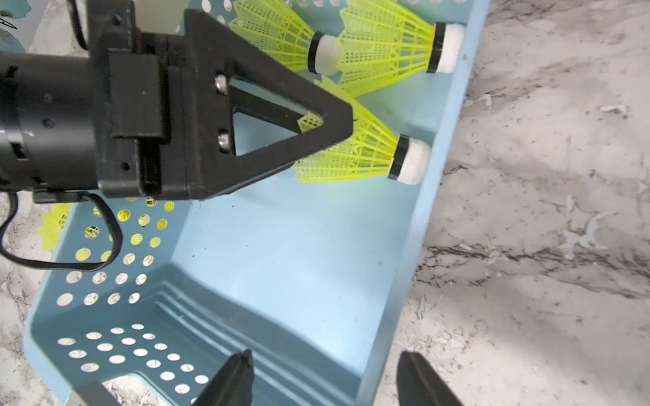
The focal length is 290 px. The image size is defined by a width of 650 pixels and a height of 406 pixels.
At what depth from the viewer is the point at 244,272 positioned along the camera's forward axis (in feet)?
0.720

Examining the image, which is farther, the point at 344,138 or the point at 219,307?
the point at 219,307

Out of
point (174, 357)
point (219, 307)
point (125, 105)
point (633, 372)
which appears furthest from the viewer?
point (219, 307)

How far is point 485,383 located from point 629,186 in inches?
4.67

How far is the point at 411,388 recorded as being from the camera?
0.087 m

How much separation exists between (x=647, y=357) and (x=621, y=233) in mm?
53

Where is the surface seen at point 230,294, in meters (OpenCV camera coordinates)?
(-0.074, 0.066, 0.220)

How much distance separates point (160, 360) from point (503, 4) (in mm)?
319

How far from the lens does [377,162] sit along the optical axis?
171mm

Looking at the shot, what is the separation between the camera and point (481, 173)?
17.6 centimetres

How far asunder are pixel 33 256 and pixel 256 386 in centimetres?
34.8

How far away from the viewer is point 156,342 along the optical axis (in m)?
0.208

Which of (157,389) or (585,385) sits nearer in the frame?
(585,385)

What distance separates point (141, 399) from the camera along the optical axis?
0.763 ft

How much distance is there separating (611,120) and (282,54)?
0.199m

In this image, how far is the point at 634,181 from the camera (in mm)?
149

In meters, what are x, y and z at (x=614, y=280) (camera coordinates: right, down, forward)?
(0.141, 0.035, 0.144)

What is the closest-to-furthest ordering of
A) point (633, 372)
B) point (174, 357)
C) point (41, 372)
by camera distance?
point (633, 372) → point (41, 372) → point (174, 357)

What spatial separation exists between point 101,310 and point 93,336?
0.065 feet

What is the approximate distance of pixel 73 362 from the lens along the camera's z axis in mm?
163

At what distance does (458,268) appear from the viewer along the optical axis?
0.554 ft

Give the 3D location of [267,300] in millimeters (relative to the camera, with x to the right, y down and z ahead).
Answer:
(-42, 66, 207)

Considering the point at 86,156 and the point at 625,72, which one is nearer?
the point at 86,156
